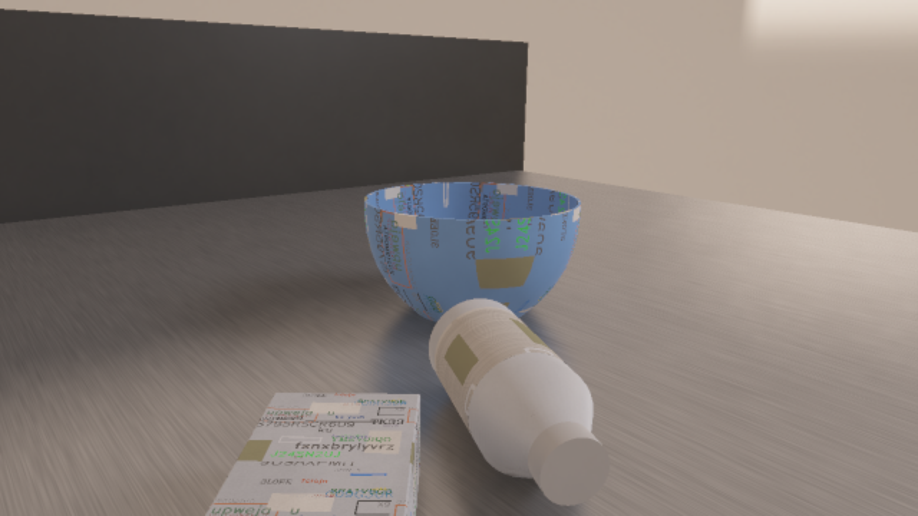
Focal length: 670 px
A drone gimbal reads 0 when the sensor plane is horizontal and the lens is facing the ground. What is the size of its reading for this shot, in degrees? 75°
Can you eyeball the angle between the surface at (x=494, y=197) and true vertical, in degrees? 3°
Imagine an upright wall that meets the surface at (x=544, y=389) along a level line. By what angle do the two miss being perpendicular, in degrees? 30°
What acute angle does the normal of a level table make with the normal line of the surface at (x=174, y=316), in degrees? 0°
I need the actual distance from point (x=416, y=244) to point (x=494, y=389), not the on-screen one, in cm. 17.8 cm
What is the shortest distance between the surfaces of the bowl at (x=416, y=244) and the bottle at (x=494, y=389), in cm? 6.4 cm
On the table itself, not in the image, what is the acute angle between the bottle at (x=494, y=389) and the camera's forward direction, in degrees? 16°
